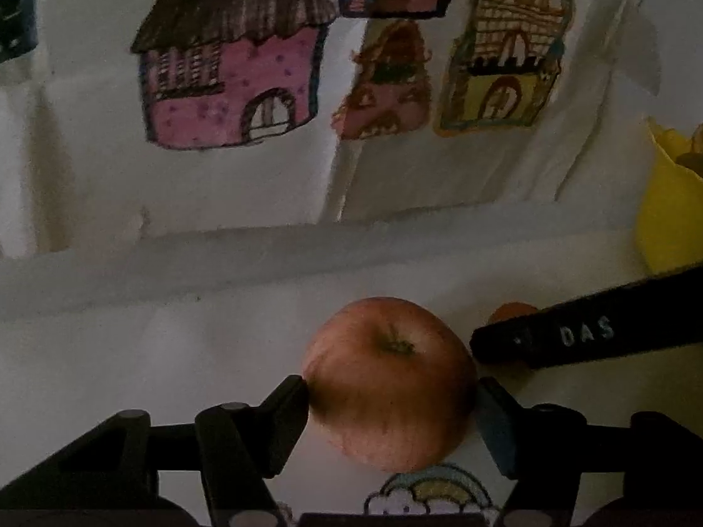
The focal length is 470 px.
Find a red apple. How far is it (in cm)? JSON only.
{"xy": [391, 379], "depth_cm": 15.1}
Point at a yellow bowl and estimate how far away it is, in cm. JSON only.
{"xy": [686, 224], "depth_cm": 26.8}
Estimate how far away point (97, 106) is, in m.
0.15
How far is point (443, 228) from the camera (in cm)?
28.7
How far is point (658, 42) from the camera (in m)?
0.27
